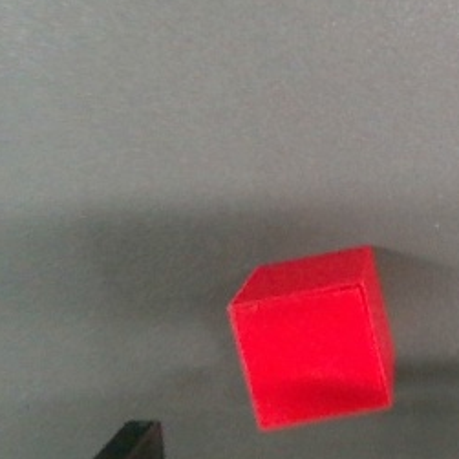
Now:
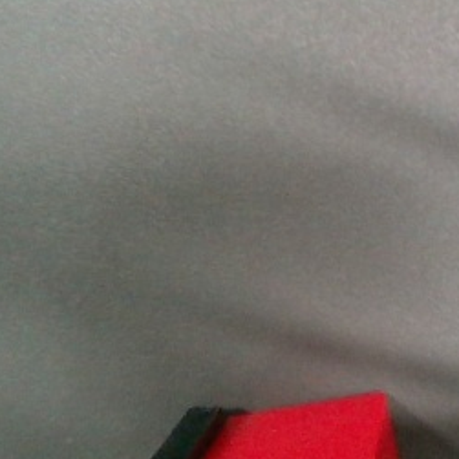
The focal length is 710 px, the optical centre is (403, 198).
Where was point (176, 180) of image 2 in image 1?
[118, 203]
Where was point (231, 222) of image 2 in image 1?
[166, 215]
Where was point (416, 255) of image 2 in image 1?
[297, 182]
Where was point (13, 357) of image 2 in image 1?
[70, 366]
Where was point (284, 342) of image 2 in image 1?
[239, 279]
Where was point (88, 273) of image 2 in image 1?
[91, 290]
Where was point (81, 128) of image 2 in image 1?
[40, 198]
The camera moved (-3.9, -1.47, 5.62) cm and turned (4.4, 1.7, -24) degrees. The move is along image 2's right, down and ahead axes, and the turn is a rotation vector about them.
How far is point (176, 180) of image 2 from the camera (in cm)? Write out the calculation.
Match in image 1: (118, 203)
Lens distortion: small
Without the rotation = (118, 203) rotated by (-4.4, -1.7, 24) degrees = (106, 134)
Parallax in x = 106 - 176 = -70 px
Pixels from centre = 106 - 403 = -297 px
Depth = (focal length * move right - pixels from centre * move ahead) / parallax = (710 * (-3.9) - (-297) * 5.62) / (-70) = (-2769 - (-1669.14)) / (-70) = -1099.86 / (-70) = 15.7 cm
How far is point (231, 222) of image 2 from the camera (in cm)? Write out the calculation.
Match in image 1: (166, 215)
Lens distortion: small
Without the rotation = (166, 215) rotated by (-4.4, -1.7, 24) degrees = (146, 165)
Parallax in x = 146 - 231 = -85 px
Pixels from centre = 146 - 403 = -257 px
Depth = (focal length * move right - pixels from centre * move ahead) / parallax = (710 * (-3.9) - (-257) * 5.62) / (-85) = (-2769 - (-1444.34)) / (-85) = -1324.66 / (-85) = 15.6 cm
